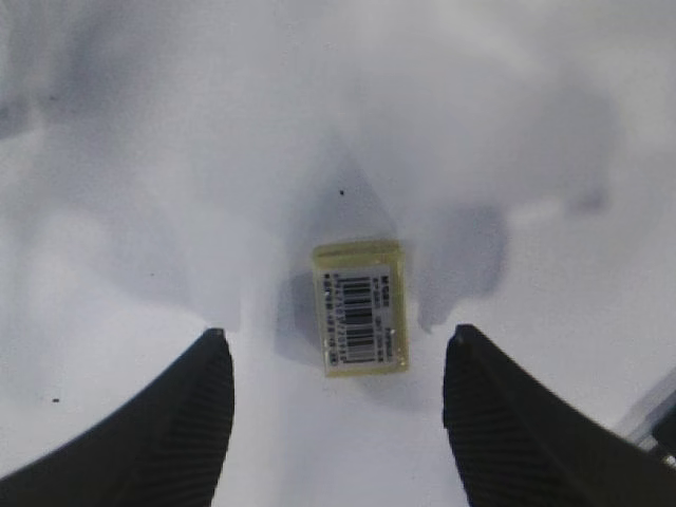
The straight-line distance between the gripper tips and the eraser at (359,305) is 1 cm.
